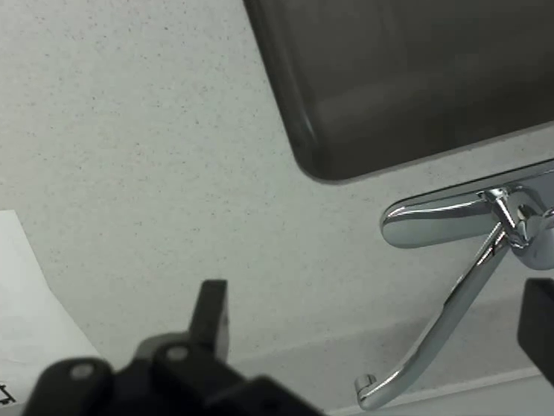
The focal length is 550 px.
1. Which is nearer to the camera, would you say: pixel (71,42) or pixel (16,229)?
Pixel (71,42), it seems.
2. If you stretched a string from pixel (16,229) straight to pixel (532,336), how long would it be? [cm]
The distance is about 51.0 cm.
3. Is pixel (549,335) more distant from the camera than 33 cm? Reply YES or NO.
NO
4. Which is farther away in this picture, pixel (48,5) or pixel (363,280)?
The more distant is pixel (363,280).
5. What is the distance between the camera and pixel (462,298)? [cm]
The camera is 50.2 cm from pixel (462,298).
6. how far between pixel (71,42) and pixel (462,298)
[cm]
40.5 cm or so.
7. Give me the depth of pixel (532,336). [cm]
Maybe 15.4 cm.
